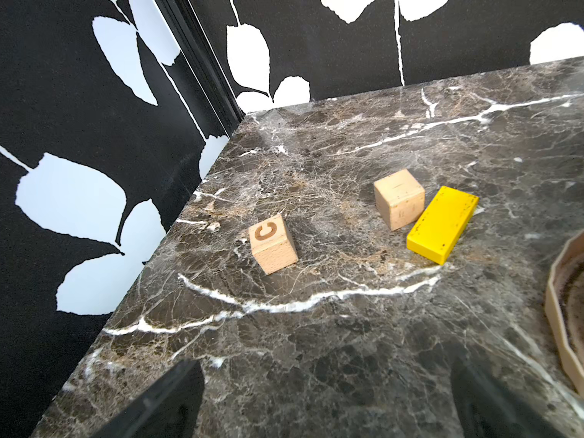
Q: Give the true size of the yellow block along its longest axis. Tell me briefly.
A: Looks like 2.3 inches.
